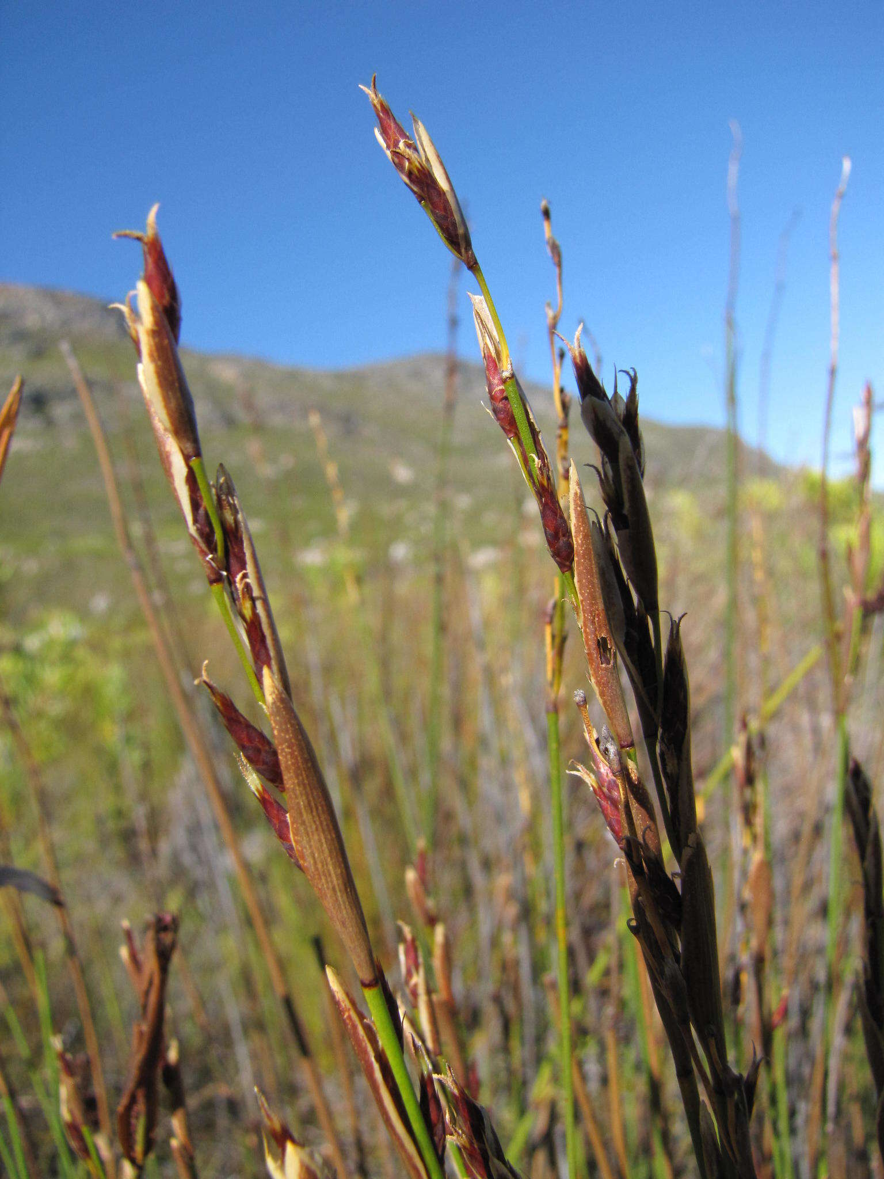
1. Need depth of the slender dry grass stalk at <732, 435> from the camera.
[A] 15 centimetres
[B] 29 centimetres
[B]
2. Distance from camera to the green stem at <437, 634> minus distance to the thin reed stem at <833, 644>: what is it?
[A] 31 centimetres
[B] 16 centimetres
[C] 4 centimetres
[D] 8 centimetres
[B]
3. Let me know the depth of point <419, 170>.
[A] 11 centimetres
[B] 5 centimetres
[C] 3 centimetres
[A]
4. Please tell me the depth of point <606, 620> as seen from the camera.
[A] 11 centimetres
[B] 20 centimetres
[A]
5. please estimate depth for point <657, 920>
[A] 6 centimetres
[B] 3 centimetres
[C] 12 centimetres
[C]
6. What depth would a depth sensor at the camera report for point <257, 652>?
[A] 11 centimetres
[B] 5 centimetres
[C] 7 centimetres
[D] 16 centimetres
[A]
